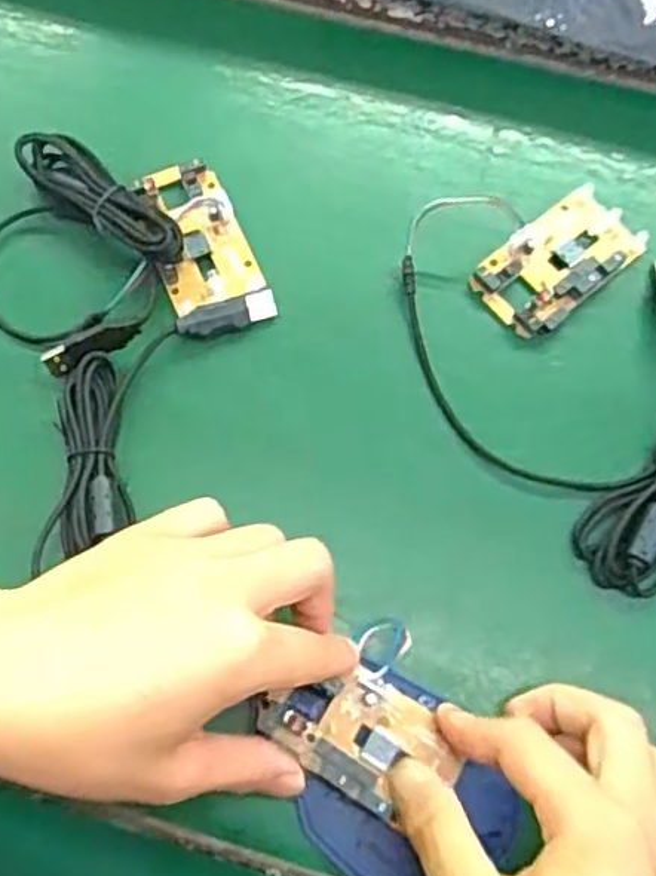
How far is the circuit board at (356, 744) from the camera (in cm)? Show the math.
Endpoints: (256, 703), (457, 780)
Physical span ≈ 8.4 cm
Apparent span = √((457 − 256)² + (780 − 703)²) = 215 px
Focal length ≈ 900 px
Depth = focal length × physical span / apparent span = 900 × 8.4 / 215 = 35.2 cm
